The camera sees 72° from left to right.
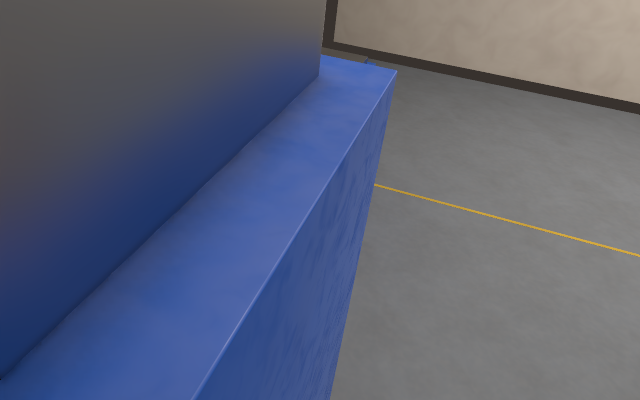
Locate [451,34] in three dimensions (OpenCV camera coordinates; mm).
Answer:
(1869, -2352, 6300)

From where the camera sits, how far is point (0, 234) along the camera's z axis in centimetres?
16.0

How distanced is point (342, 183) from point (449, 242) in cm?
298.9

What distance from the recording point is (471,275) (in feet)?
9.666

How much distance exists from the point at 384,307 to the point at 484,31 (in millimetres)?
4967

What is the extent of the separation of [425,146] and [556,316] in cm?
210.2

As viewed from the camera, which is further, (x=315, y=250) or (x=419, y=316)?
(x=419, y=316)

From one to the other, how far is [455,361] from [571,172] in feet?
8.978

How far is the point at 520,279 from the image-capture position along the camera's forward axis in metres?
2.962

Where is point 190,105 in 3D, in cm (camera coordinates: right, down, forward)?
(-7.5, -5.5, 25.7)

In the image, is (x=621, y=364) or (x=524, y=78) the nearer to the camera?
(x=621, y=364)

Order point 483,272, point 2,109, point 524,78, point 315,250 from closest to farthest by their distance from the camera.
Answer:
1. point 2,109
2. point 315,250
3. point 483,272
4. point 524,78

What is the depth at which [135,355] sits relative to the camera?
0.637 ft

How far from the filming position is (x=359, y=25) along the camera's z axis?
6.647 meters

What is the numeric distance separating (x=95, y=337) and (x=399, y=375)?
7.580ft

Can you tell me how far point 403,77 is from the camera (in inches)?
232.34

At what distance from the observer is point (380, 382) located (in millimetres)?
2245

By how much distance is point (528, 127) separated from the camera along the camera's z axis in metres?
4.989

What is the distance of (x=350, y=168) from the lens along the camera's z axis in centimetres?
39.5

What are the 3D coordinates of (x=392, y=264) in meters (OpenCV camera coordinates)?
(0.483, 0.430, 2.956)

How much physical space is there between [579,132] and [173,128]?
569.1 centimetres

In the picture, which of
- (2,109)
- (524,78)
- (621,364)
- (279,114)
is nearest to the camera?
(2,109)

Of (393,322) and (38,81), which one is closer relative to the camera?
(38,81)
